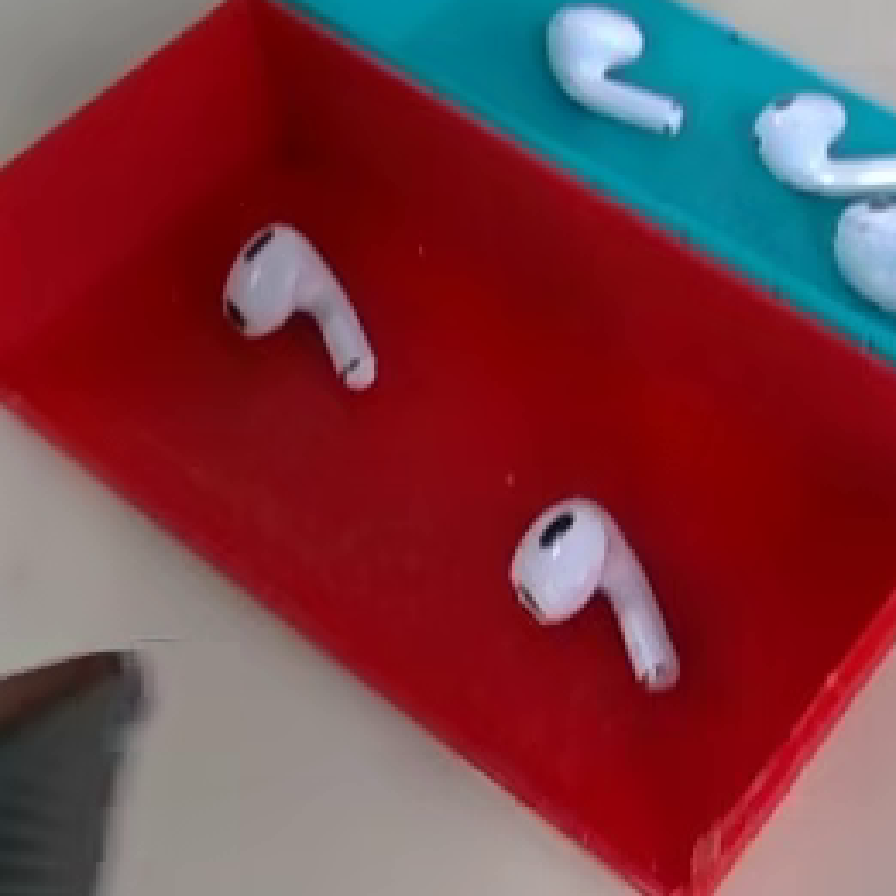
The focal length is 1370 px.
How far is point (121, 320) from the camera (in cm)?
26.5
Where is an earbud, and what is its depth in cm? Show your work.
Pixel: (276, 279)
Edges: (241, 253), (370, 382)
Apparent span = √((370 - 241)² + (382 - 253)²) = 182 px
Actual span ≈ 3.4 cm
Depth = focal length × actual span / apparent span = 1370 × 3.4 / 182 = 25.6 cm
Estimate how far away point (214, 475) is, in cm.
25.0
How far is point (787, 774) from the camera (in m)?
0.216
